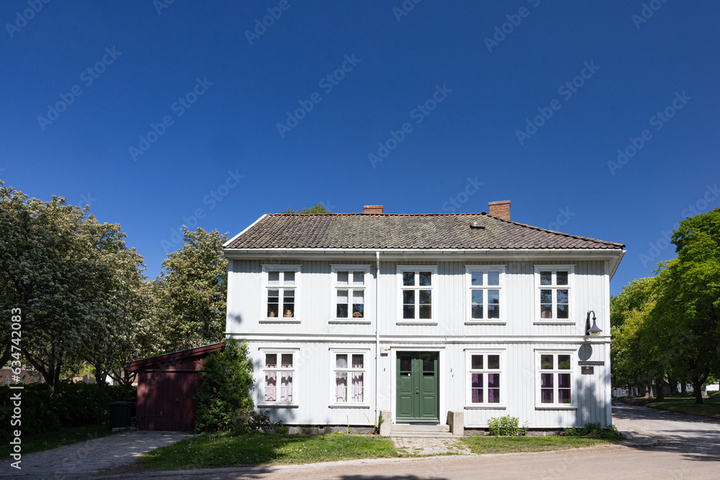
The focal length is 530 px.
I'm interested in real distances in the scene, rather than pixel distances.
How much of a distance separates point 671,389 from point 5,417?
194 ft

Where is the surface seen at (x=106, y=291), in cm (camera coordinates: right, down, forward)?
(-1037, 212, 2181)

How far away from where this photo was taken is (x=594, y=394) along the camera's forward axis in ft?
57.2

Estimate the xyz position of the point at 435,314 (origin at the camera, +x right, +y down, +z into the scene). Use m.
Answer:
(2.56, 2.54, 18.14)

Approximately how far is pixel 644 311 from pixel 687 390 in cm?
3928

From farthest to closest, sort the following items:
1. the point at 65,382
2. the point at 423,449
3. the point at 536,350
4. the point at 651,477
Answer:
the point at 65,382 → the point at 536,350 → the point at 423,449 → the point at 651,477

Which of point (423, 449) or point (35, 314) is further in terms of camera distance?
point (35, 314)

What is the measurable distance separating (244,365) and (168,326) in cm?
1606

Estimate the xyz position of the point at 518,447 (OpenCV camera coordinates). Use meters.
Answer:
(4.40, 5.77, 14.85)

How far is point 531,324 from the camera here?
1791cm

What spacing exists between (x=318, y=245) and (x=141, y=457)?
8.36 meters

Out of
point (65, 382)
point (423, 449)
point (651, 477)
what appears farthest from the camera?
point (65, 382)

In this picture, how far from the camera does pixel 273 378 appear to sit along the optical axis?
18.0m

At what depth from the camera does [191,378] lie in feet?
60.6

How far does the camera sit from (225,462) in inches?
490

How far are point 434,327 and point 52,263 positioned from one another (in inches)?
537

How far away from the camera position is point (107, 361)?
27.0m

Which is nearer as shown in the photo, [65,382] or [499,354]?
[499,354]

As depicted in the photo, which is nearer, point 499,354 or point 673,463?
point 673,463

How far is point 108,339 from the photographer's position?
19750mm

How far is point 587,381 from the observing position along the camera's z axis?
17.5m

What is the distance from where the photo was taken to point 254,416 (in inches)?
690

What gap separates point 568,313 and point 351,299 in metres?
7.33
